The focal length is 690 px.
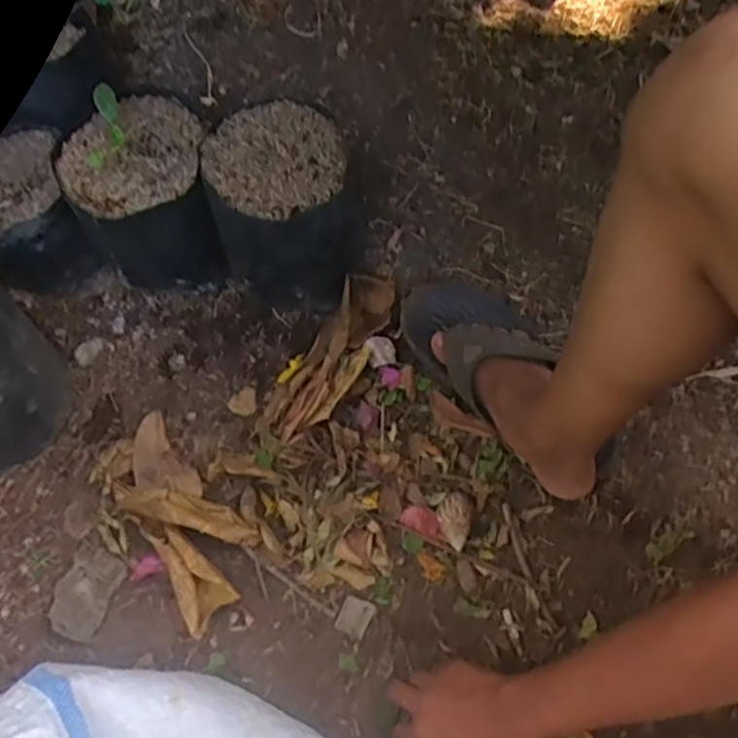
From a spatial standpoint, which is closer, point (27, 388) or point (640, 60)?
point (27, 388)

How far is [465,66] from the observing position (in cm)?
89.2

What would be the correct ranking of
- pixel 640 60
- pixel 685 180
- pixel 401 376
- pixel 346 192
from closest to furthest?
pixel 685 180 < pixel 346 192 < pixel 401 376 < pixel 640 60

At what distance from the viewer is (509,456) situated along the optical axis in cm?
67.2

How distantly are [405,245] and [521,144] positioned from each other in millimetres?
200

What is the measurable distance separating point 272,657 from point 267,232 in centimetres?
38.8

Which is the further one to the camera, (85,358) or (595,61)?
(595,61)

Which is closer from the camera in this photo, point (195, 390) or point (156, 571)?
point (156, 571)

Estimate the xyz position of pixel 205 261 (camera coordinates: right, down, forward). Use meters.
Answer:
(-0.167, -0.110, 0.702)

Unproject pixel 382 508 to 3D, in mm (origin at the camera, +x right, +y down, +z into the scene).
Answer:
(13, 136, 672)

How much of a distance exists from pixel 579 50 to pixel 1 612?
3.027ft

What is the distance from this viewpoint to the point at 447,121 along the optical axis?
0.86 metres

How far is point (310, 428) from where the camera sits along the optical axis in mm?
707

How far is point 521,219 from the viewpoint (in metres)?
0.79

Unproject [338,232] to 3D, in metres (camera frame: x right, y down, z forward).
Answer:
(-0.029, -0.131, 0.659)

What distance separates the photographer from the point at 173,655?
0.64 m

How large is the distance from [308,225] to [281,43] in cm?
45.6

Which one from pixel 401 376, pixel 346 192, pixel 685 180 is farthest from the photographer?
pixel 401 376

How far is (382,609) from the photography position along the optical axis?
63.8 cm

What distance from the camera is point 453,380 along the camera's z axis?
2.249 feet

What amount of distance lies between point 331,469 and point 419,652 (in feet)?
0.62

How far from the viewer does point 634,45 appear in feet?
2.86

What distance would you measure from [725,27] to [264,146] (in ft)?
1.52
